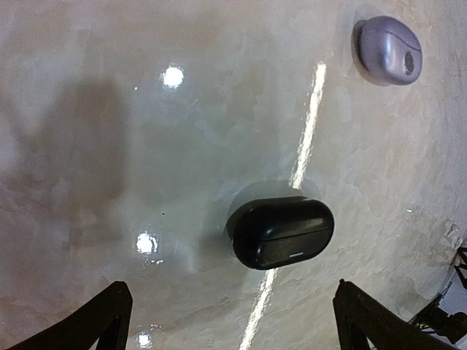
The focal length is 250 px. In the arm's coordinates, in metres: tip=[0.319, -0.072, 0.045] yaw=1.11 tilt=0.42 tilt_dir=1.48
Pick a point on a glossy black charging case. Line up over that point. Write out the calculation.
Glossy black charging case: at (274, 232)
Going straight down, the gripper lands at: (200, 244)
Gap right in the picture ~ 0.034 m
Gap up in the picture ~ 0.012 m
Picture right, in the arm's axes = (cos(yaw), sin(yaw)) = (cos(1.11), sin(1.11)) = (0.445, 0.896)
Picture up, in the arm's axes = (-sin(yaw), cos(yaw)) = (-0.896, 0.445)
Move = gap right * picture right + gap up * picture up = 0.034 * (0.445, 0.896) + 0.012 * (-0.896, 0.445) = (0.004, 0.036) m
Goal = tip + move = (0.319, -0.072) + (0.004, 0.036) = (0.323, -0.036) m
Distance to move = sqrt(0.004**2 + 0.036**2) = 0.036 m
Lined up to begin with (within 0.02 m)? 0.036 >= 0.02, so no
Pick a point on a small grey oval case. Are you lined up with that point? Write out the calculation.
Small grey oval case: at (391, 56)
Going straight down, the gripper lands at: (200, 244)
Gap right in the picture ~ 0.120 m
Gap up in the picture ~ 0.112 m
Picture right, in the arm's axes = (cos(yaw), sin(yaw)) = (cos(1.11), sin(1.11)) = (0.445, 0.896)
Picture up, in the arm's axes = (-sin(yaw), cos(yaw)) = (-0.896, 0.445)
Move = gap right * picture right + gap up * picture up = 0.120 * (0.445, 0.896) + 0.112 * (-0.896, 0.445) = (-0.047, 0.157) m
Goal = tip + move = (0.319, -0.072) + (-0.047, 0.157) = (0.272, 0.085) m
Distance to move = sqrt((-0.047)**2 + 0.157**2) = 0.164 m
Lined up (within 0.02 m)? 0.164 >= 0.02, so no
